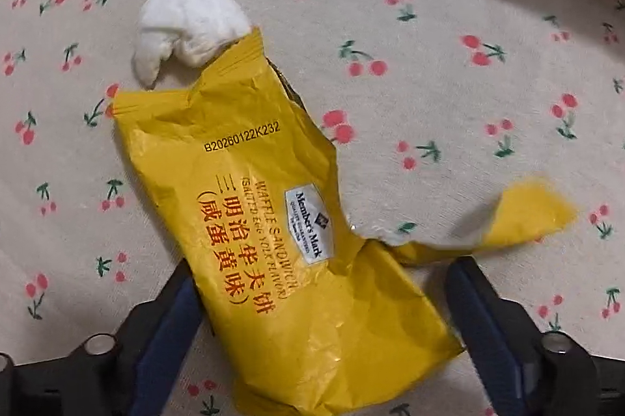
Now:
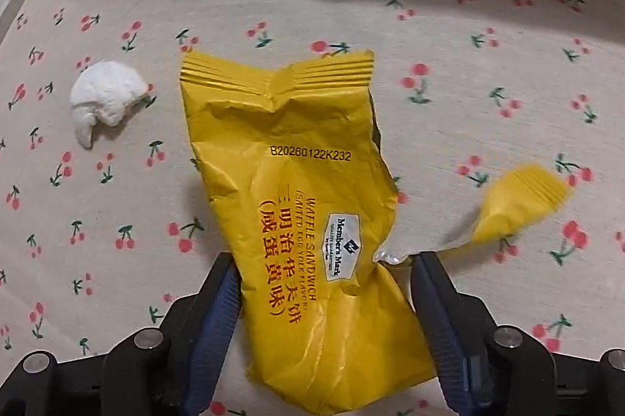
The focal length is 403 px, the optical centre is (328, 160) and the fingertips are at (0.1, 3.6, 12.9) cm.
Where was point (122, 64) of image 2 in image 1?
out of view
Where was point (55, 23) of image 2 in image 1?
out of view
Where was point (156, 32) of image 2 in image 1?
out of view
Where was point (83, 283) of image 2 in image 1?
[112, 264]
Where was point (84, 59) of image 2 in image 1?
out of view
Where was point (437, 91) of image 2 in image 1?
[582, 129]
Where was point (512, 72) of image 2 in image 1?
out of view
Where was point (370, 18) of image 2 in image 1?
[525, 28]
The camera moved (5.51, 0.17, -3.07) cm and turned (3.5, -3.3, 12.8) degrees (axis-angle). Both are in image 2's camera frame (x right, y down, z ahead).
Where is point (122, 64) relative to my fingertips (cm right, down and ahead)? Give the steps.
Match in image 1: out of view, so can't triangulate
Estimated depth ≈ 17.3 cm
Right of the camera ≈ -10.0 cm
Down from the camera ≈ -4.7 cm
From the fingertips = (right, down, depth) - fingertips = (-10.0, -4.7, 17.3) - (0.1, 3.6, 12.9) = (-10.1, -8.3, 4.4) cm
Between the fingers? no
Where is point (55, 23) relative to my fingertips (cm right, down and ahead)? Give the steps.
Match in image 1: out of view, so can't triangulate
Estimated depth ≈ 20.2 cm
Right of the camera ≈ -17.4 cm
Down from the camera ≈ -8.8 cm
From the fingertips = (right, down, depth) - fingertips = (-17.4, -8.8, 20.2) - (0.1, 3.6, 12.9) = (-17.5, -12.4, 7.3) cm
Between the fingers? no
